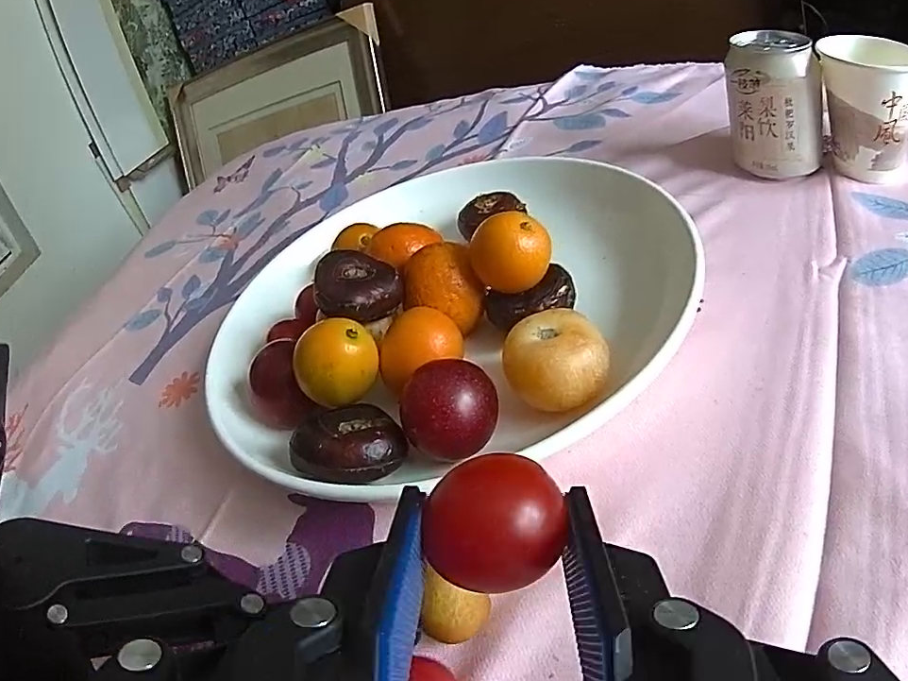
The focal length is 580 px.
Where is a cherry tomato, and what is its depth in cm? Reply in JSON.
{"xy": [495, 517], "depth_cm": 10.5}
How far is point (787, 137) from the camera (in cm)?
31.0
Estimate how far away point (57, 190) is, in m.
1.075
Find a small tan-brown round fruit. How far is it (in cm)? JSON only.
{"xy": [552, 350], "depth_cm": 21.8}
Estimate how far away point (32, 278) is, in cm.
104.2
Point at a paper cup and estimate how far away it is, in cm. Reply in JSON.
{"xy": [872, 77], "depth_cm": 25.3}
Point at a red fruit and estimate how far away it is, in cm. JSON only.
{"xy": [447, 406], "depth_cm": 20.8}
